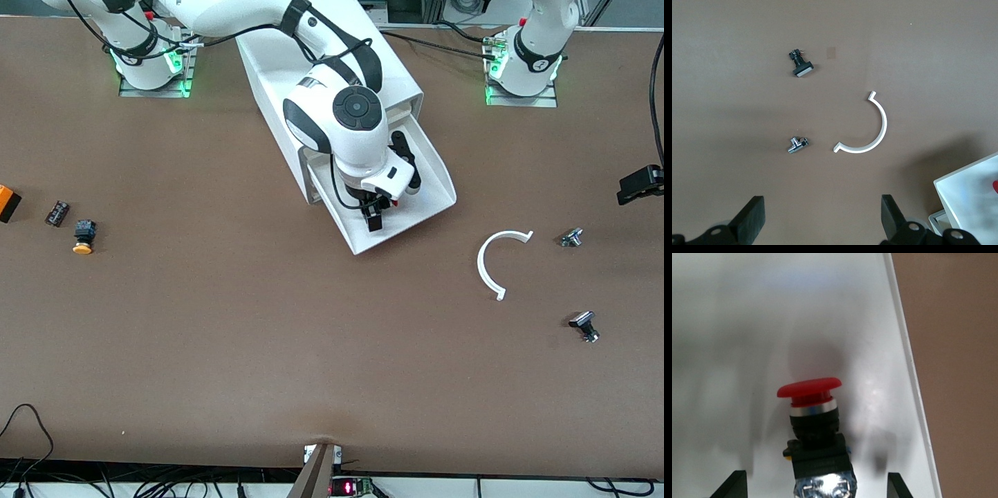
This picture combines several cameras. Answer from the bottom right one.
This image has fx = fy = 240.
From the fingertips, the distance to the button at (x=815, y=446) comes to 4 cm.
